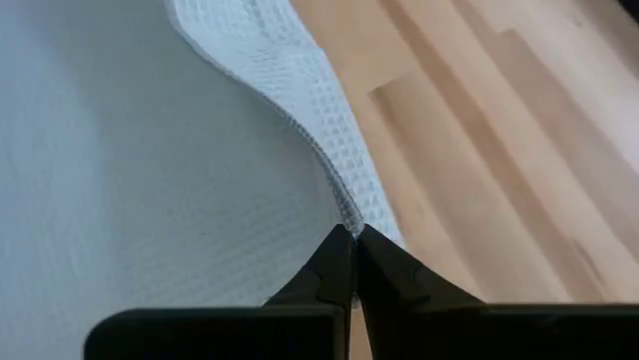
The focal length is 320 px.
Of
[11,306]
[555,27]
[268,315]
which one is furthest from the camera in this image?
[555,27]

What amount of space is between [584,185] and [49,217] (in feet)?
1.080

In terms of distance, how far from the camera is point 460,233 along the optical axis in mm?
195

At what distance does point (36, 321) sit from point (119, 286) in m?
0.047

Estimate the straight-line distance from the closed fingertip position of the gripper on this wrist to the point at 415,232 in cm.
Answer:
9.8

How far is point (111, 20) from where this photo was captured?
0.230 m

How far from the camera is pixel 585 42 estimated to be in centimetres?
21.7

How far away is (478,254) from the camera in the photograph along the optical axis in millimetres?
191

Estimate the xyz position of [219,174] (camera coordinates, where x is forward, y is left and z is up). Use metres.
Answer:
(0.202, 0.068, 0.006)

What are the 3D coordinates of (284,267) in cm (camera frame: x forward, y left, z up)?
(18.9, 2.6, -4.8)

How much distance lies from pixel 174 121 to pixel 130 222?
2.72 inches

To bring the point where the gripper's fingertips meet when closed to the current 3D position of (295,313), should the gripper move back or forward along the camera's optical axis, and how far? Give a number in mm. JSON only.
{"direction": "back", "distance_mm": 74}

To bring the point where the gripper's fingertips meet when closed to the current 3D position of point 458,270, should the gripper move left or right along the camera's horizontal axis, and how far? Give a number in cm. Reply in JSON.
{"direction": "right", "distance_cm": 6.6}

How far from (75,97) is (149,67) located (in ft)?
0.178

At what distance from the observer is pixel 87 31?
22.9cm

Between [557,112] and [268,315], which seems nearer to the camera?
[268,315]

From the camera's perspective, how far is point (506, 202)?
197mm

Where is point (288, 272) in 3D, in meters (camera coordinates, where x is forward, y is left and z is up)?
(0.188, 0.023, -0.051)

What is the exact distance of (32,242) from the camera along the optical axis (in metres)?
0.195

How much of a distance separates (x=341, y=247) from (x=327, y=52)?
0.589 feet

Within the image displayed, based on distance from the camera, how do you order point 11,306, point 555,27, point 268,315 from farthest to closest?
point 555,27
point 11,306
point 268,315

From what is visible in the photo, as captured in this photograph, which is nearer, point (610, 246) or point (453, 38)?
point (610, 246)

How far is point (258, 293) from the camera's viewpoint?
0.187 m

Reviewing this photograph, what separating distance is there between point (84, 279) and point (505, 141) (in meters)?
0.271

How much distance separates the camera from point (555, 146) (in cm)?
20.2

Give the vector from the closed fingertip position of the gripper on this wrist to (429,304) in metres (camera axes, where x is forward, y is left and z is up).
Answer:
(-0.052, -0.007, -0.003)

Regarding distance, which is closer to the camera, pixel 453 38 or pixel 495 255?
pixel 495 255
